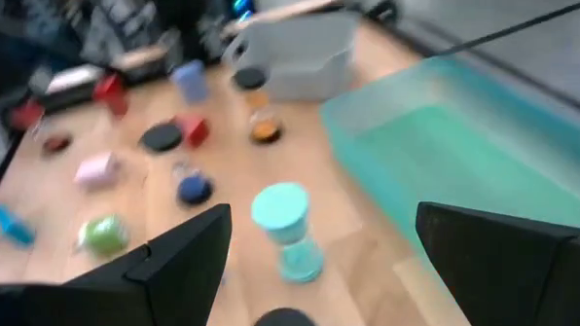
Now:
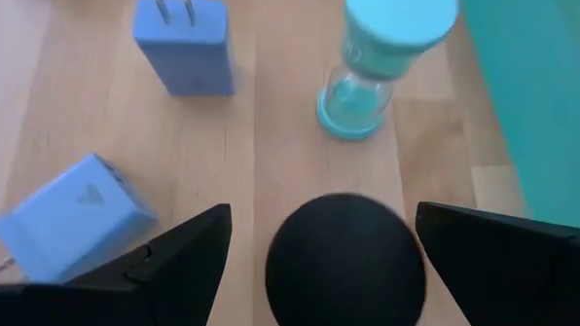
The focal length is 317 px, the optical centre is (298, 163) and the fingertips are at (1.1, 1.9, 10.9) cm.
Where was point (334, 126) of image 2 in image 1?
[294, 276]
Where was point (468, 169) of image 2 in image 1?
[392, 270]
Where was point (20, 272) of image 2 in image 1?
out of view
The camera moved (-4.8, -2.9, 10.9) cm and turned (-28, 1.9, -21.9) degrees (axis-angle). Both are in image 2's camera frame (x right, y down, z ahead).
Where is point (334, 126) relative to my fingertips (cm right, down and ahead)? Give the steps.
Match in image 1: (294, 276)
Lens distortion: small
With the camera's turn undone = (294, 276) rotated by (28, -1.9, 21.9) degrees = (273, 109)
Parallax in x = 273 - 334 = -61 px
Pixels from centre = 273 - 298 = -25 px
Depth = (focal length * move right - pixels from centre * move ahead) / parallax = (317 * (-4.8) - (-25) * 10.9) / (-61) = (-1521.6 - (-272.5)) / (-61) = -1249.1 / (-61) = 20.5 cm
Right of the camera = (x - centre x) * depth / focal length = (334 - 298) * 20.5 / 317 = 2.3 cm
Down from the camera = (y - centre y) * depth / focal length = (126 - 163) * 20.5 / 317 = -2.4 cm
Offset = (right, down, depth) - fingertips = (2.3, -2.4, 20.5) - (1.1, 1.9, 10.9) = (1.2, -4.3, 9.6) cm
If I closed now, would that point be between the fingertips? no
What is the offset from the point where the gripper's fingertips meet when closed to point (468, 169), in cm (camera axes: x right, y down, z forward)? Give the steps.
Match in image 1: (392, 270)
Lens distortion: small
With the camera's turn undone = (392, 270) rotated by (28, -1.9, 21.9) degrees = (360, 138)
Parallax in x = 360 - 468 = -108 px
Pixels from centre = 360 - 298 = 62 px
Depth = (focal length * move right - pixels from centre * move ahead) / parallax = (317 * (-4.8) - 62 * 10.9) / (-108) = (-1521.6 - 675.8) / (-108) = -2197.4 / (-108) = 20.3 cm
Right of the camera = (x - centre x) * depth / focal length = (468 - 298) * 20.3 / 317 = 10.9 cm
Down from the camera = (y - centre y) * depth / focal length = (169 - 163) * 20.3 / 317 = 0.4 cm
Offset = (right, down, depth) - fingertips = (10.9, 0.4, 20.3) - (1.1, 1.9, 10.9) = (9.8, -1.5, 9.4) cm
If I closed now, would that point be between the fingertips? no
